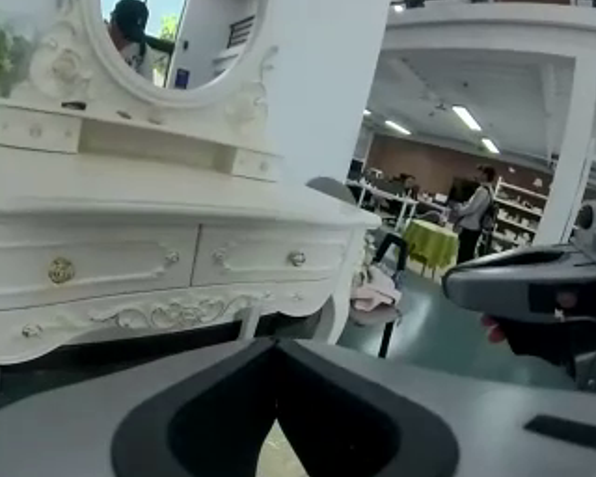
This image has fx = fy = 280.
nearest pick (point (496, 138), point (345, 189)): point (345, 189)
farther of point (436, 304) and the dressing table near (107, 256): point (436, 304)
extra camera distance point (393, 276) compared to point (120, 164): 62.0 cm
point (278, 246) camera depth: 54.1 cm
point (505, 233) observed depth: 463.7 cm
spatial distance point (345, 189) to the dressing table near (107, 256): 105.0 cm
